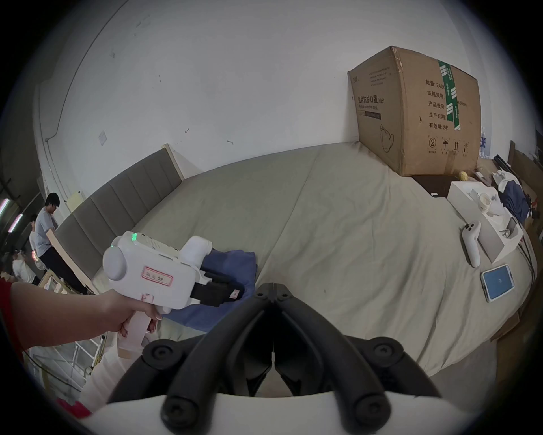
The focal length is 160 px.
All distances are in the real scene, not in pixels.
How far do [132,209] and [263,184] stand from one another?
3.001 feet

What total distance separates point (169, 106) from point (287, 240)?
1.427 m

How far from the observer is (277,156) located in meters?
0.992

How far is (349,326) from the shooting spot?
195 mm

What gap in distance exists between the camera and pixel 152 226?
70.6 cm

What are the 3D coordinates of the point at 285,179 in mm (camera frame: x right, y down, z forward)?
(60, -162, 665)

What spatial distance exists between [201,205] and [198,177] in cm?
59.9

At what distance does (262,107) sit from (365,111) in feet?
2.179

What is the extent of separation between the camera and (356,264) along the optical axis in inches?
11.00

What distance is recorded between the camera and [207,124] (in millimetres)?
1044

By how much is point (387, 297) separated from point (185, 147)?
1535 millimetres

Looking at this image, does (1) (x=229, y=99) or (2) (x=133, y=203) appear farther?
(1) (x=229, y=99)

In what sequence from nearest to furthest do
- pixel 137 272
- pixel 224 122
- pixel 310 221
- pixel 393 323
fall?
pixel 137 272 < pixel 393 323 < pixel 310 221 < pixel 224 122

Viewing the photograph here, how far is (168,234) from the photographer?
1.866 ft

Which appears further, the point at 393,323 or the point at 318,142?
the point at 318,142

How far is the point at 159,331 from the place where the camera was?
247mm

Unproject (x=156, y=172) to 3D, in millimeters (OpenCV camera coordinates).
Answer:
(-913, -366, 1044)

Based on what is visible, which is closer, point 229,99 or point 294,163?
point 294,163

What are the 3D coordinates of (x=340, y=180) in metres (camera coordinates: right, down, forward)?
(0.256, -0.138, 0.547)

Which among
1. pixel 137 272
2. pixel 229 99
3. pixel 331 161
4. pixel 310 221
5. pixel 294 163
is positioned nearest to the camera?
pixel 137 272

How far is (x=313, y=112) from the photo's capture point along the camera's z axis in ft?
2.959

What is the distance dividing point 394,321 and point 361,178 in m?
0.487

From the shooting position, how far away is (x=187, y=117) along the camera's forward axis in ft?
3.308
